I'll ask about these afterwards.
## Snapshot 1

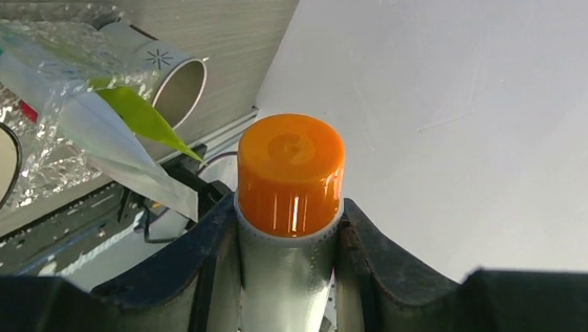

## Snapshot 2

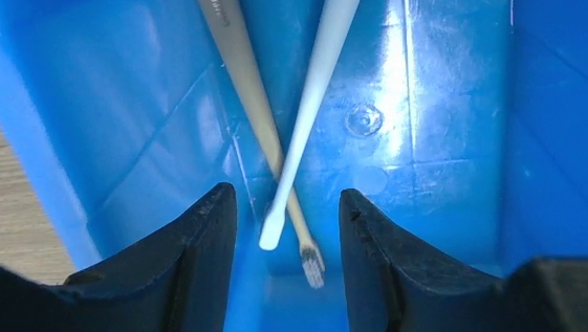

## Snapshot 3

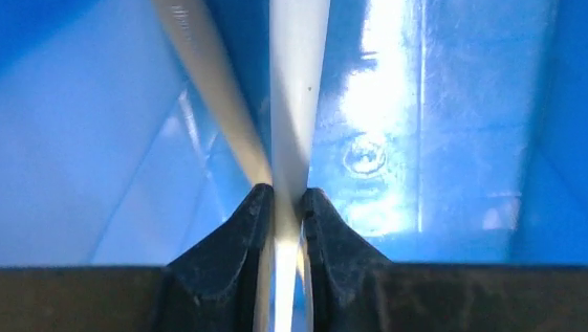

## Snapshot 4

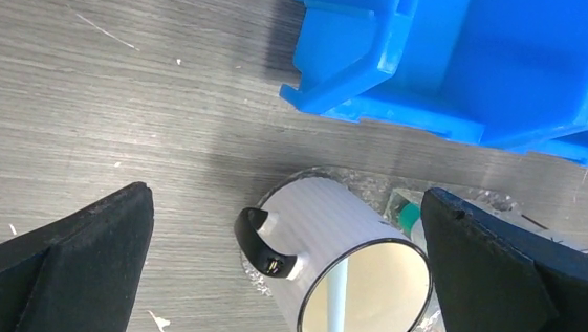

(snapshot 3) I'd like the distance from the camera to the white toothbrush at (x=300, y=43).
approx. 12.1cm
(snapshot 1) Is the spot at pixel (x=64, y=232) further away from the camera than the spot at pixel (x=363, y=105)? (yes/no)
no
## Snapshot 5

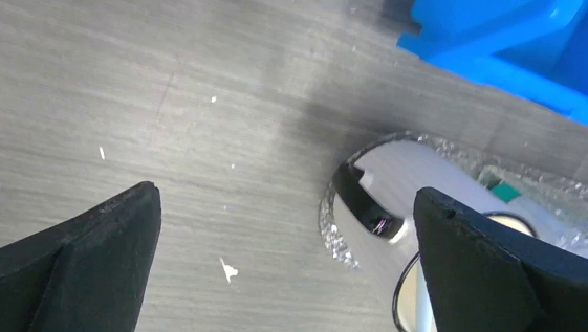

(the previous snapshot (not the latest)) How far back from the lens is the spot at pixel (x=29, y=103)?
approx. 24.3cm
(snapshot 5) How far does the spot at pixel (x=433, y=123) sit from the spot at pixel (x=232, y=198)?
approx. 14.5cm
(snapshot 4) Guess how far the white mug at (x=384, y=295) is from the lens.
approx. 29.1cm
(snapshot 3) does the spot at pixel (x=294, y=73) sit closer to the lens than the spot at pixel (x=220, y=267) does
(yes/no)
no
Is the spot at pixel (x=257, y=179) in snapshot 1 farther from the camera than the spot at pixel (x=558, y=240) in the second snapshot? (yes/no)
no
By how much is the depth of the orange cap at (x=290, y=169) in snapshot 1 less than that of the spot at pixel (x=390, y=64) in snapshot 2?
8.5cm
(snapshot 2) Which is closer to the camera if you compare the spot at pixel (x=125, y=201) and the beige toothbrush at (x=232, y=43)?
the spot at pixel (x=125, y=201)
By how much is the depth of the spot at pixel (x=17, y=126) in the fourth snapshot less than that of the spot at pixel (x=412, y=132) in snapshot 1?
59.4cm
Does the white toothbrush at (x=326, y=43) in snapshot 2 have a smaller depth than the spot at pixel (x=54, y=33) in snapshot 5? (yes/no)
yes
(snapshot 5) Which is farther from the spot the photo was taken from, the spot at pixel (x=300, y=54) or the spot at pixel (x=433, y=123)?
the spot at pixel (x=433, y=123)
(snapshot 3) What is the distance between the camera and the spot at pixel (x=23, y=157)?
approx. 9.1cm
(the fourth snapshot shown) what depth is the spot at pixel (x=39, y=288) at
approx. 8.4cm
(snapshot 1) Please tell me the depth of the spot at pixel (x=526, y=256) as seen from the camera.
approx. 85.4cm
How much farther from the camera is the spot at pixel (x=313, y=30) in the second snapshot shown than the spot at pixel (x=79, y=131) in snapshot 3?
7.5cm
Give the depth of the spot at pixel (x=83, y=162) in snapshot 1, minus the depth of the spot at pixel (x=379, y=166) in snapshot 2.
10.1cm
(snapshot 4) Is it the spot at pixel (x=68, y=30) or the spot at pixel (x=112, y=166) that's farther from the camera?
the spot at pixel (x=112, y=166)
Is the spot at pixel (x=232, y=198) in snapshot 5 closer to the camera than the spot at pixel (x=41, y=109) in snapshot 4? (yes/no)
no
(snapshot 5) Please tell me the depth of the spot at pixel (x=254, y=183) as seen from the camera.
approx. 29.2cm
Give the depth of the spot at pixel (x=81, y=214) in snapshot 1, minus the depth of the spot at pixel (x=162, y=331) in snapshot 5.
21.2cm
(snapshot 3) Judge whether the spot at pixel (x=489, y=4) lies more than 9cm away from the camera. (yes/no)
yes
